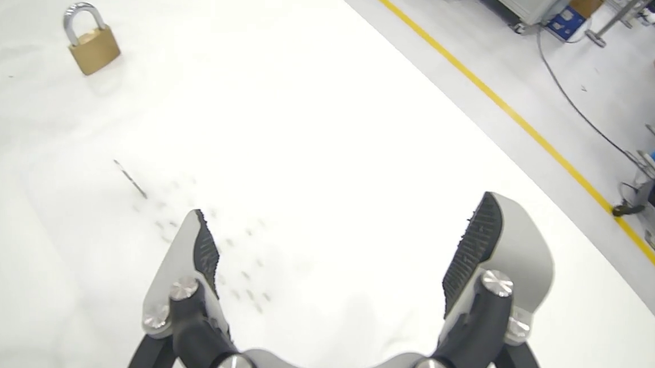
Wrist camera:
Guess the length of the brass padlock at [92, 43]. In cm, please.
5.9 cm
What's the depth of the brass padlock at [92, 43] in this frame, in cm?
24.5 cm
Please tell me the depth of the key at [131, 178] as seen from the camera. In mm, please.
224 mm
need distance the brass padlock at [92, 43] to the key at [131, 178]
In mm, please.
149 mm
